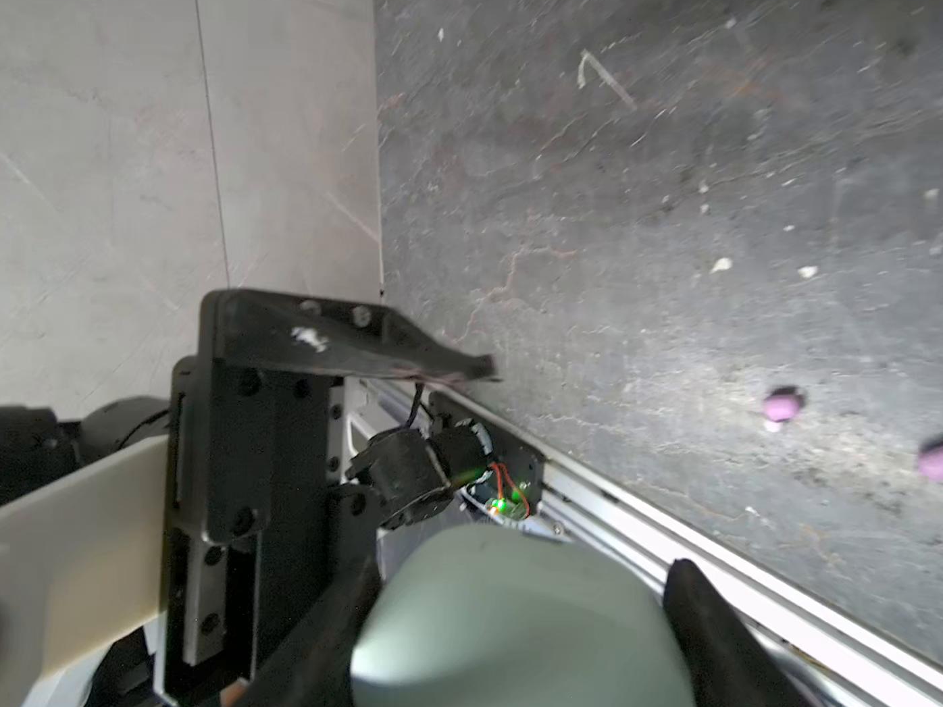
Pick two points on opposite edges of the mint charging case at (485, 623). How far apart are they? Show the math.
True span ≈ 5.1 cm
Edges: (365, 623), (669, 623)
Span in pixels = 669 - 365 = 304 px
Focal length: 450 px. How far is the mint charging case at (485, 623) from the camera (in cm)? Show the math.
Distance from the camera = focal length × true span / span in pixels = 450 × 5.1 / 304 = 7.5 cm
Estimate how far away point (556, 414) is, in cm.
44.8
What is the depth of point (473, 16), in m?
0.451
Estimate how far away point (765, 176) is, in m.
0.286
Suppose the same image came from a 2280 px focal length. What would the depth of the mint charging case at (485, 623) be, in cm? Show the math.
Distance from the camera = focal length × true span / span in pixels = 2280 × 5.1 / 304 = 38.2 cm
